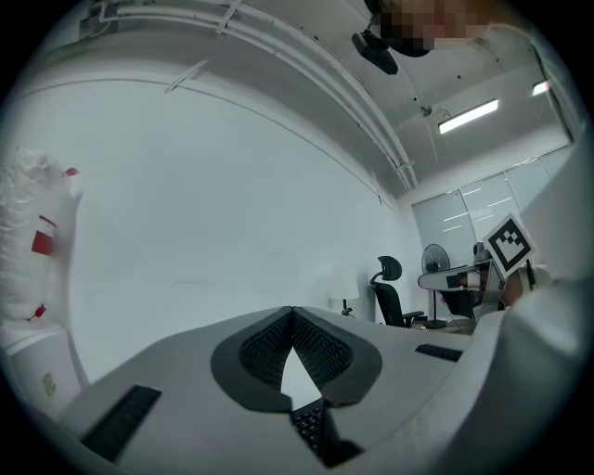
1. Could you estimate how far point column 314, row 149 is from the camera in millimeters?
1100
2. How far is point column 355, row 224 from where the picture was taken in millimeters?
1174
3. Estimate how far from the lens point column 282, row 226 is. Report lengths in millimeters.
695
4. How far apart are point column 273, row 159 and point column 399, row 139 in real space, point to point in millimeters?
3362
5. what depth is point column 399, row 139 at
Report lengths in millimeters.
2333
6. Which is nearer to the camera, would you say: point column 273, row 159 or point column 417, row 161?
point column 273, row 159
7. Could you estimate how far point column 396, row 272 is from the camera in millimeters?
807
